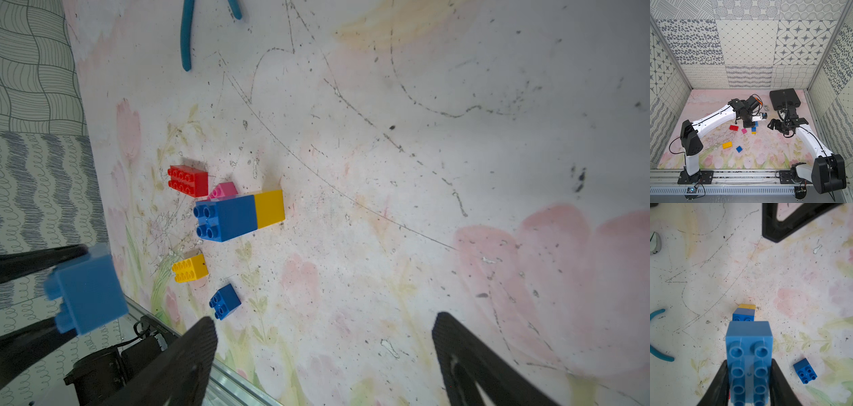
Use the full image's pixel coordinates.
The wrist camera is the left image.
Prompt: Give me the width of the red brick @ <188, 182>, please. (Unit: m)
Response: I'd say 0.034 m.

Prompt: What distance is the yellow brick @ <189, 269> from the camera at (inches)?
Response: Depth: 13.5 in.

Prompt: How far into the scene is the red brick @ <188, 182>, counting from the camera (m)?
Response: It's about 0.302 m away.

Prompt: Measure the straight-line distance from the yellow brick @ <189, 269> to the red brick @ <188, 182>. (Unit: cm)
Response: Approximately 12.9 cm.

